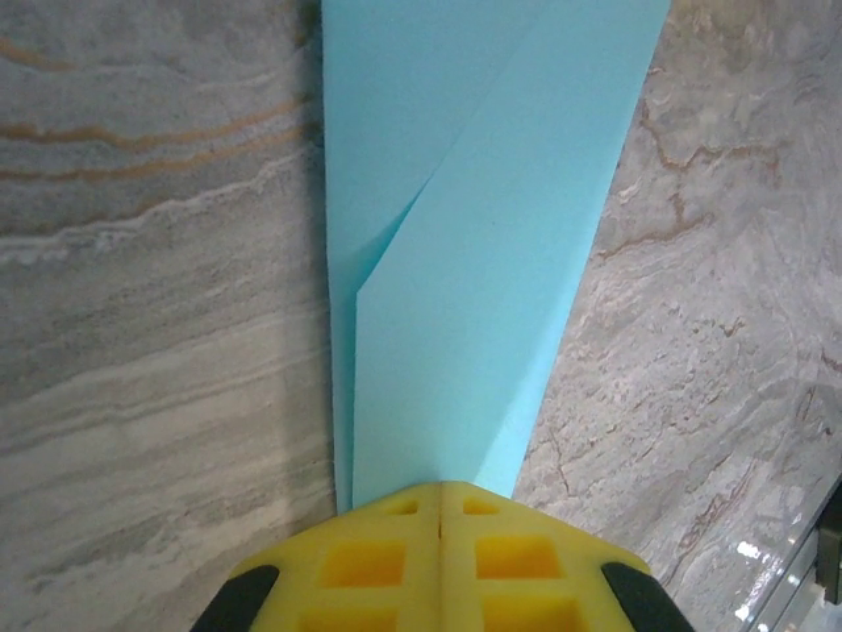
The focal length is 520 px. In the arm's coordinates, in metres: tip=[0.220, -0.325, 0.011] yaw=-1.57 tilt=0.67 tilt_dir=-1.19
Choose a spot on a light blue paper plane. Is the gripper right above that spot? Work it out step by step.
Light blue paper plane: at (478, 115)
Going straight down, the gripper lands at: (430, 507)
Error right in the image ≈ 0.002 m
Error up in the image ≈ 0.066 m
Image right, in the arm's axes = (cos(yaw), sin(yaw)) = (cos(-1.57), sin(-1.57)) = (0.001, -1.000)
Image up, in the arm's axes = (-sin(yaw), cos(yaw)) = (1.000, 0.001)
Move = error right × image right + error up × image up = 0.002 × (0.001, -1.000) + 0.066 × (1.000, 0.001) = (0.066, -0.002) m
New position = tip + move = (0.220, -0.325) + (0.066, -0.002) = (0.286, -0.327) m
Length of the move = √(0.066² + (-0.002)²) = 0.066 m
Lined up (within 0.02 m)? 0.066 ≥ 0.02, so no
